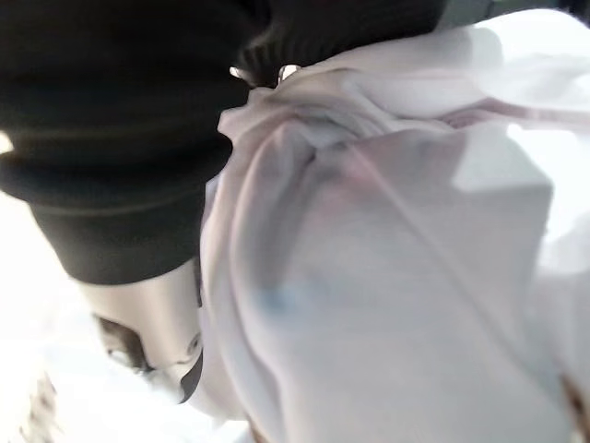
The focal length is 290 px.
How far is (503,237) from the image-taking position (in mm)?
78

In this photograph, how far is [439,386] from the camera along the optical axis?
0.07m

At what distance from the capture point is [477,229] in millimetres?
80

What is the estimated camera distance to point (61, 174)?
6.9 centimetres

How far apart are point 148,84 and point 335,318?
8.4 centimetres

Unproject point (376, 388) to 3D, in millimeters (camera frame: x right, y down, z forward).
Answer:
(23, 37, 72)

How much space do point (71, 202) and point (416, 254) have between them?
3.51 inches

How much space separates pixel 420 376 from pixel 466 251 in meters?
0.03

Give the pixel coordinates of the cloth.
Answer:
(396, 277)

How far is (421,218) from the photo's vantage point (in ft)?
0.27

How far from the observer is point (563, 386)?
64 millimetres

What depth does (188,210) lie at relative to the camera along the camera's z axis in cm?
8.2

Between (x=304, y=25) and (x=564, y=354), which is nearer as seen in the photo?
(x=564, y=354)

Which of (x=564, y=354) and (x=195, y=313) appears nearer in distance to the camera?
(x=564, y=354)

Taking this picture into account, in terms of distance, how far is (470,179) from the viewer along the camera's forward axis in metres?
0.08

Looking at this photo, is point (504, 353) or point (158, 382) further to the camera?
point (158, 382)

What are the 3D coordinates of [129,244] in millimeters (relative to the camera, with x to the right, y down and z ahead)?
(-42, 2, 80)

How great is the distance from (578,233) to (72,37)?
13.7 centimetres
